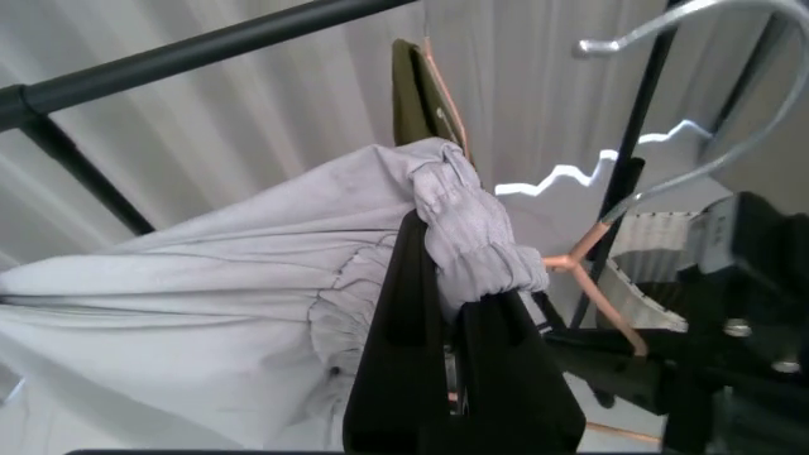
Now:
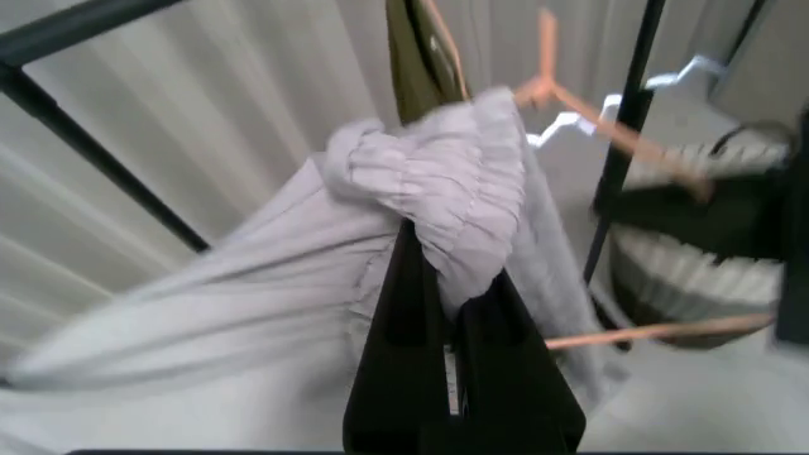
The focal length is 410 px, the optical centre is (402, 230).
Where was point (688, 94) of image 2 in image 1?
[678, 153]
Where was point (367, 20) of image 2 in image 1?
[376, 67]
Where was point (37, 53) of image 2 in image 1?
[69, 102]
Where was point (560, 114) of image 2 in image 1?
[557, 166]
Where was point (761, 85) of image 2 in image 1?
[747, 154]
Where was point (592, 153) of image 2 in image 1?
[587, 203]
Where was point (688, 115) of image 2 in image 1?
[678, 176]
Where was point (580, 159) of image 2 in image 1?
[573, 211]
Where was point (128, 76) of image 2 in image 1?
[141, 102]
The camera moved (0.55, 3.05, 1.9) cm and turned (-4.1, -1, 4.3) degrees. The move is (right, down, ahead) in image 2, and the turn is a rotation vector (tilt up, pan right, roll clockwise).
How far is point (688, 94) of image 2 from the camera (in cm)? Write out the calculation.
In image 1: (678, 153)
Lens distortion: small
Without the rotation = (678, 153) rotated by (4.1, 1, -4.3) degrees = (686, 100)
Disparity in y = 100 − 94 = 6 px, too small to triangulate
Estimated depth ≈ 162.1 cm
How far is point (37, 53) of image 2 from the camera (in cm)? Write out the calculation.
In image 1: (69, 102)
Lens distortion: small
Without the rotation = (69, 102) rotated by (4.1, 1, -4.3) degrees = (63, 97)
Disparity in y = 97 − 53 = 44 px
Pixels from centre = 97 − 230 = -133 px
Depth = (focal length × move down − pixels from centre × move ahead) ÷ disparity = (410 × 3.05 − (-133) × 1.9) ÷ 44 = (1250.5 − (-252.7)) ÷ 44 = 1503.2 ÷ 44 = 34.2 cm
